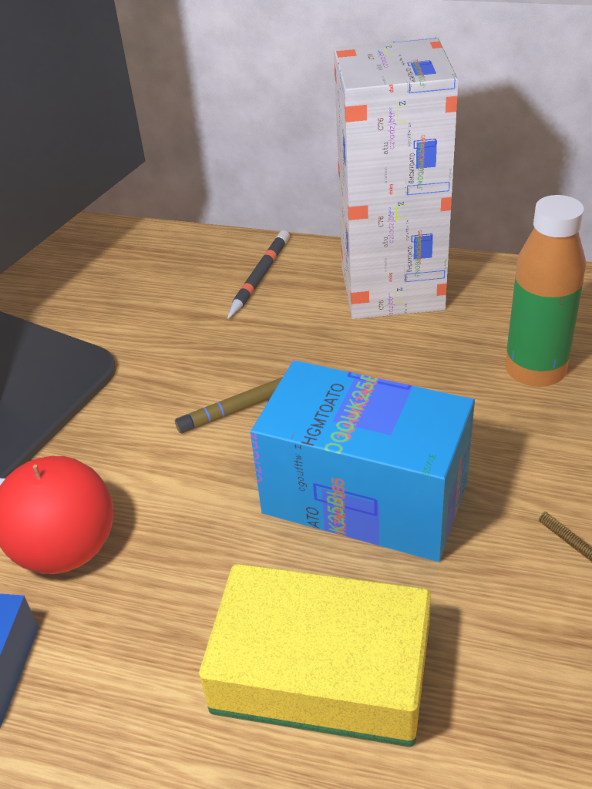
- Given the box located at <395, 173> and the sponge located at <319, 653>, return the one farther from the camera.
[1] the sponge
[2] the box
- [2]
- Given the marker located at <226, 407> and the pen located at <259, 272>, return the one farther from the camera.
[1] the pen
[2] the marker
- [1]
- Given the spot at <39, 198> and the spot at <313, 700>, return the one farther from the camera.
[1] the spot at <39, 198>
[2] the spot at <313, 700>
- [1]
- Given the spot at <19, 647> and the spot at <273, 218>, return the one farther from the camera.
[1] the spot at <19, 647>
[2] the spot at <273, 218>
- [2]
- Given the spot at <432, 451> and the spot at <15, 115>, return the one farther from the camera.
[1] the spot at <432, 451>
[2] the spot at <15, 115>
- [2]
